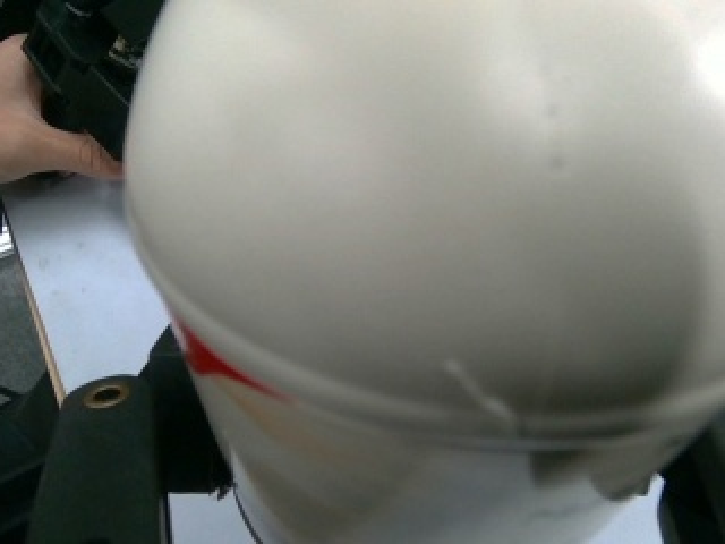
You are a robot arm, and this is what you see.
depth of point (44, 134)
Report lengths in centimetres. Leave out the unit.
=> 23.9
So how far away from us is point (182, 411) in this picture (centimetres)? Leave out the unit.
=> 7.7
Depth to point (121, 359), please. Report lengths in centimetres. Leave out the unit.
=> 22.6
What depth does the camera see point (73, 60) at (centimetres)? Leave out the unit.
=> 21.7
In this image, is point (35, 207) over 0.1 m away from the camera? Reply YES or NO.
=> YES.
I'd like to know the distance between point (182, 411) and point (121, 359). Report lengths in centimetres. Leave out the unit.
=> 17.2
